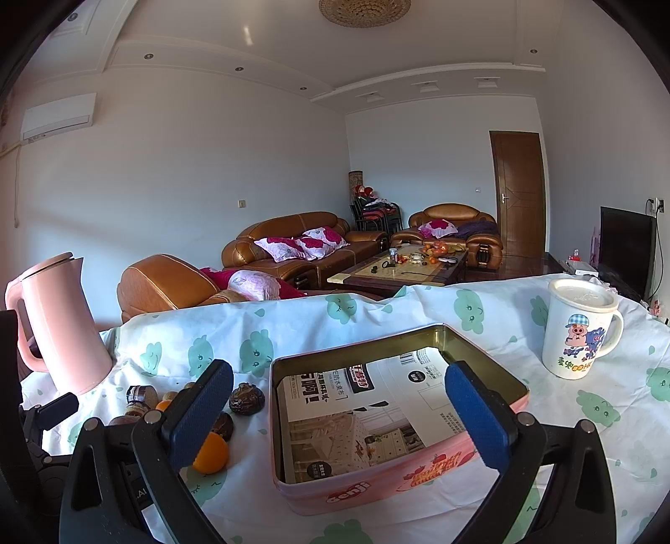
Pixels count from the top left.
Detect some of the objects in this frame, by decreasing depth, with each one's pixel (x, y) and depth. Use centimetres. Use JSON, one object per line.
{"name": "pink floral pillow", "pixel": [439, 228], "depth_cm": 328.2}
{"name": "pink floral pillow", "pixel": [328, 235], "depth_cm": 314.8}
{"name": "brown wooden door", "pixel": [519, 168], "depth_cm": 306.5}
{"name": "brown leather sofa", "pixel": [485, 250], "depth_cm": 285.6}
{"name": "pink floral pillow", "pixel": [316, 248], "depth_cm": 275.4}
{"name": "brown leather sofa", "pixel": [241, 252], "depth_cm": 243.1}
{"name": "pink floral pillow", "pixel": [281, 249], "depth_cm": 241.9}
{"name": "coffee table", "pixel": [369, 275], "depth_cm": 174.3}
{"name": "pink floral pillow", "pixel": [262, 284], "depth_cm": 136.4}
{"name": "brown leather sofa", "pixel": [153, 283], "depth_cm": 102.1}
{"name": "dark brown dried mushroom", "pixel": [247, 399], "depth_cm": 22.9}
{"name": "dark brown dried mushroom", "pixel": [223, 426], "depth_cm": 19.7}
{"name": "orange fruit", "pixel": [212, 456], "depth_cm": 15.5}
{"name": "pink rectangular tin box", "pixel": [401, 474], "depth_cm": 12.8}

